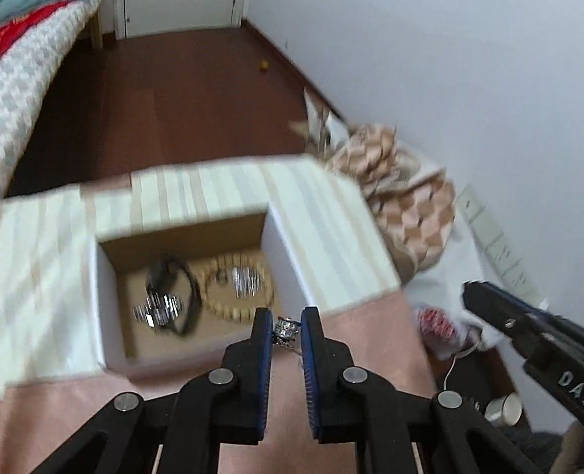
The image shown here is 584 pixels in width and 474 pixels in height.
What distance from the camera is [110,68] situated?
1326mm

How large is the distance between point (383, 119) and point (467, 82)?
1.285ft

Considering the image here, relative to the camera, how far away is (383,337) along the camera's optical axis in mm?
320

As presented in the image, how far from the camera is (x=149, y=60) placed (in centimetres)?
142.9

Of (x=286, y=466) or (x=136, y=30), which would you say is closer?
(x=286, y=466)

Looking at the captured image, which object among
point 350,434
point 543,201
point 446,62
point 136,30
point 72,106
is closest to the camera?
point 350,434

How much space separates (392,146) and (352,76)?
0.516m

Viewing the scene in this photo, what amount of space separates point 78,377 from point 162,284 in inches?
5.27

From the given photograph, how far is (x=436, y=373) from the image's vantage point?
2.409 feet

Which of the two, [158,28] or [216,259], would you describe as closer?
[216,259]

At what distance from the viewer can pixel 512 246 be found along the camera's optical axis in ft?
2.171

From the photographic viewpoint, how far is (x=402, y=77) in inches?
34.13

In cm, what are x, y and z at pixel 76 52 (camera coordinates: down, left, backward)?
(-123.6, 143.6, -140.5)

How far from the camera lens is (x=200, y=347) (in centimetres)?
21.4

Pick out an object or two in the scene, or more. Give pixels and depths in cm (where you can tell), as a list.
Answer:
- striped cloth [322, 216]: 39.5 cm
- wooden bead bracelet [231, 307]
- silver necklace pendant [285, 328]
- open white box [103, 291]: 23.3 cm
- pink cloth [285, 472]: 22.2 cm

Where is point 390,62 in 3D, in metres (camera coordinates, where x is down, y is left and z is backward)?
(-0.592, -0.338, -0.890)

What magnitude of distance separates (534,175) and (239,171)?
674 millimetres

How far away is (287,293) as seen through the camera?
0.970 ft
